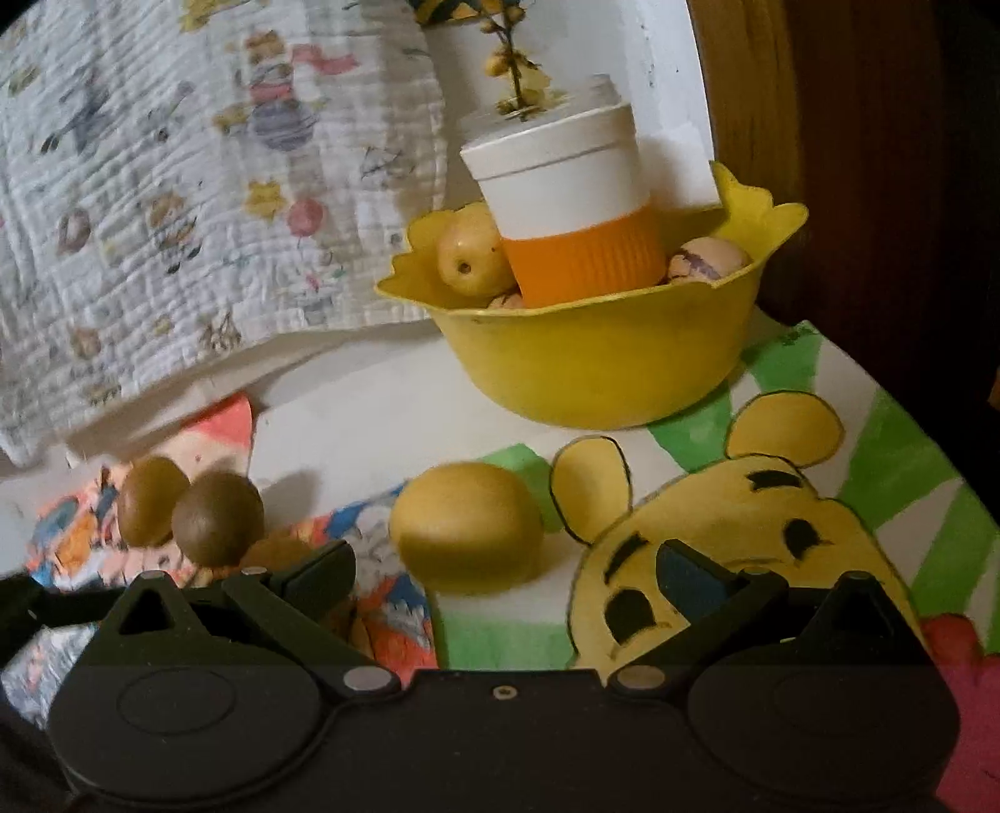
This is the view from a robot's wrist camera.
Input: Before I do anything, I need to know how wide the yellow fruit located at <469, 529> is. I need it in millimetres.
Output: 63 millimetres
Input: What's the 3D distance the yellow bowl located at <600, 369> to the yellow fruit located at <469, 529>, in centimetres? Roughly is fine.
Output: 8 centimetres
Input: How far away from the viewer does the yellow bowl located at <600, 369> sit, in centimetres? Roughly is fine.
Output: 18 centimetres
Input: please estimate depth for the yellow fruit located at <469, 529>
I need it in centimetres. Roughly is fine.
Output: 17 centimetres
